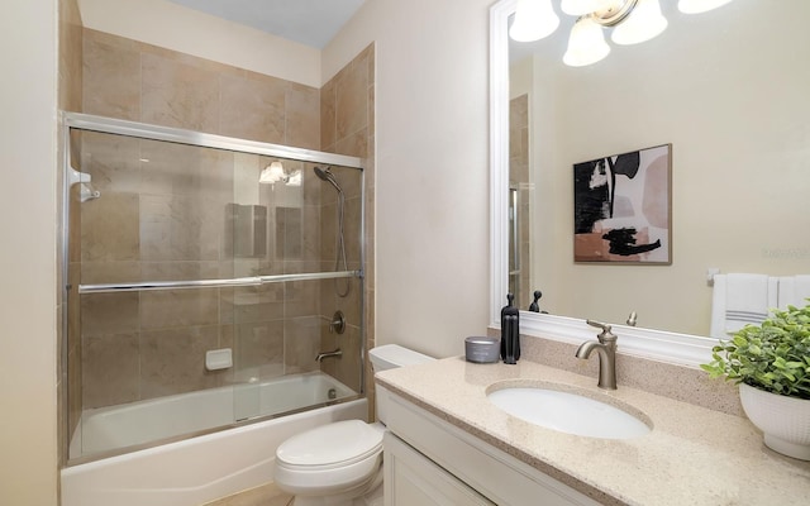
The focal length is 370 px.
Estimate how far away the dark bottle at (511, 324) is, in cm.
127.5
